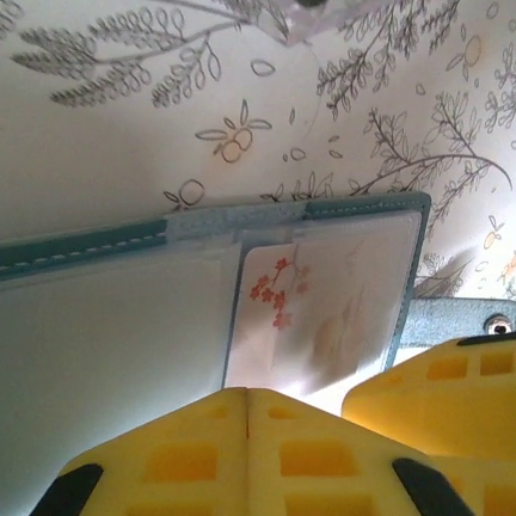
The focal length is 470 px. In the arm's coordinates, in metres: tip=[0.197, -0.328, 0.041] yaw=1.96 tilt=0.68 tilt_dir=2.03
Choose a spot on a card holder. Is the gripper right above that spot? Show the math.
Card holder: at (7, 357)
Going straight down, the gripper lands at: (191, 360)
Error right in the picture ≈ -0.037 m
Error up in the picture ≈ 0.018 m
Picture right, in the arm's axes = (cos(yaw), sin(yaw)) = (cos(1.96), sin(1.96)) = (-0.379, 0.925)
Picture up, in the arm's axes = (-sin(yaw), cos(yaw)) = (-0.925, -0.379)
Move = error right × picture right + error up × picture up = -0.037 × (-0.379, 0.925) + 0.018 × (-0.925, -0.379) = (-0.003, -0.041) m
Target = tip + move = (0.197, -0.328) + (-0.003, -0.041) = (0.194, -0.369) m
Distance to move = √((-0.003)² + (-0.041)²) = 0.041 m
Lined up (within 0.02 m)? 0.041 ≥ 0.02, so no
